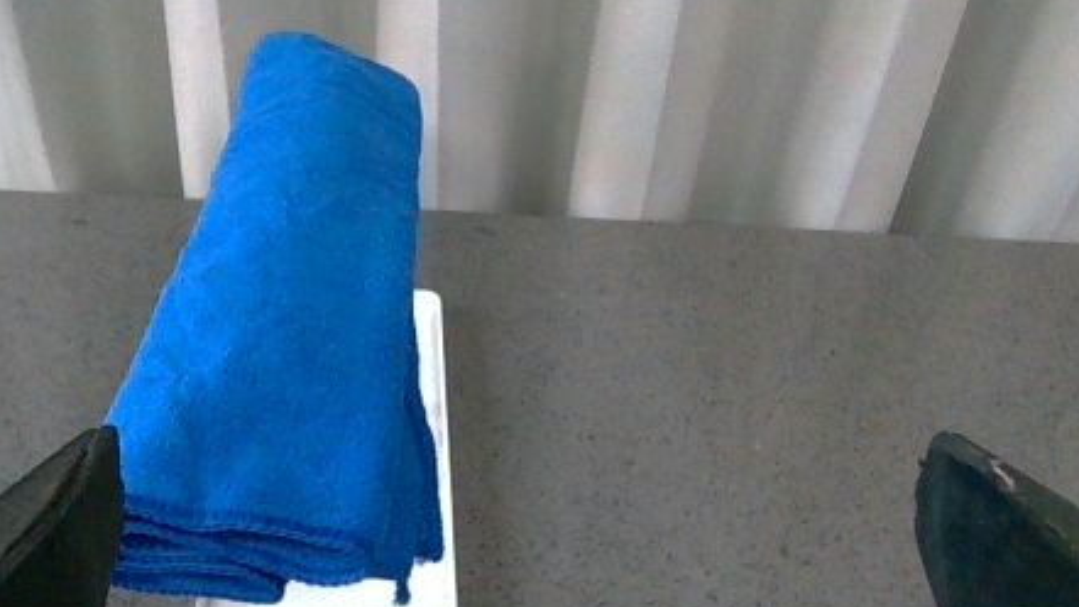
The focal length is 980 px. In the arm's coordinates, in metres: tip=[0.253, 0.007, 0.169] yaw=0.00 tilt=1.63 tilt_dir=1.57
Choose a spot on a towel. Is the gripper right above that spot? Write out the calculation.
Towel: pixel (287, 336)
Going straight down, the gripper lands: below the picture
Error right in the picture ≈ -0.053 m
Error up in the picture ≈ 0.210 m
Picture right, in the arm's axes = (cos(yaw), sin(yaw)) = (cos(0.00), sin(0.00)) = (1.000, 0.000)
Picture up, in the arm's axes = (-sin(yaw), cos(yaw)) = (0.000, 1.000)
Move = error right × picture right + error up × picture up = -0.053 × (1.000, 0.000) + 0.210 × (0.000, 1.000) = (-0.053, 0.210) m
Target = tip + move = (0.253, 0.007) + (-0.053, 0.210) = (0.200, 0.217) m
Distance to move = √((-0.053)² + 0.210²) = 0.217 m
Lined up (within 0.02 m)? 0.217 ≥ 0.02, so no
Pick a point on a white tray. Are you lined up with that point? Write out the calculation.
White tray: pixel (338, 605)
Going straight down, the gripper lands: below the picture
Error right in the picture ≈ -0.037 m
Error up in the picture ≈ 0.221 m
Picture right, in the arm's axes = (cos(yaw), sin(yaw)) = (cos(0.00), sin(0.00)) = (1.000, 0.000)
Picture up, in the arm's axes = (-sin(yaw), cos(yaw)) = (0.000, 1.000)
Move = error right × picture right + error up × picture up = -0.037 × (1.000, 0.000) + 0.221 × (0.000, 1.000) = (-0.037, 0.221) m
Target = tip + move = (0.253, 0.007) + (-0.037, 0.221) = (0.216, 0.228) m
Distance to move = √((-0.037)² + 0.221²) = 0.224 m
Lined up (within 0.02 m)? 0.224 ≥ 0.02, so no
